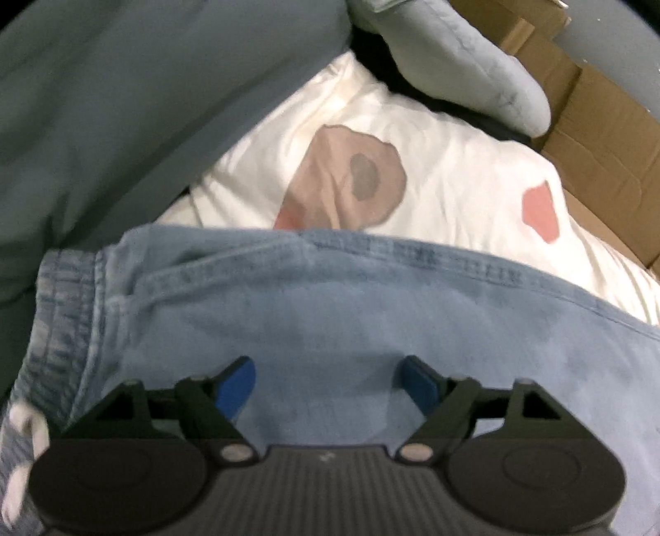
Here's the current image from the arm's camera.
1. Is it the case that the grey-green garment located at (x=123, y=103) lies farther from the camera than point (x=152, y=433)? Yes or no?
Yes
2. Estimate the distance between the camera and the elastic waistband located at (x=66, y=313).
The camera is 0.123 m from the elastic waistband located at (x=66, y=313).
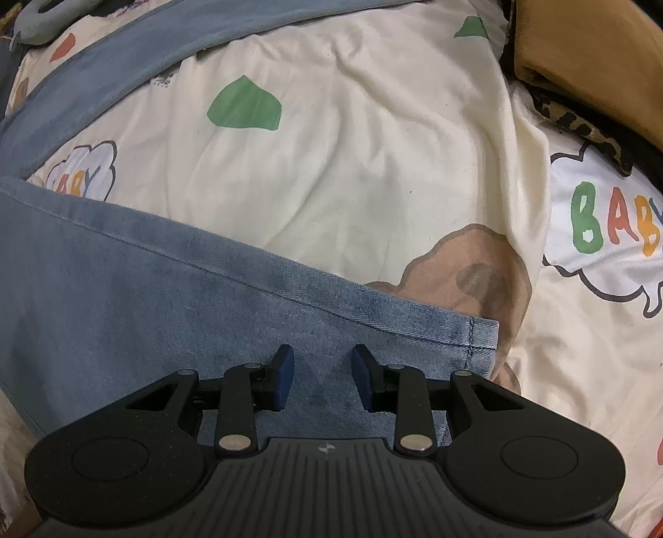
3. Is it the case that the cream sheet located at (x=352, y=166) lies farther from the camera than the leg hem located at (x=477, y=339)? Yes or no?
Yes
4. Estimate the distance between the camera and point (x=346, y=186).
The camera is 0.176 m from point (x=346, y=186).
